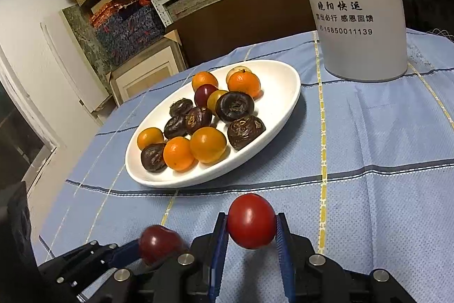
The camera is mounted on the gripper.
### Which side of the small red tomato at (251, 217), right or left as the camera sees it, would you poke so that it slides farther from the white jug?
right

### After rotating the frame by 180°, which direction from the white jug, left or right, would you look to find the small red tomato at (251, 217)?
right

### Which statement about distance from the camera is true: the white jug is nearer or the small red tomato at (251, 217) is nearer?
the small red tomato is nearer

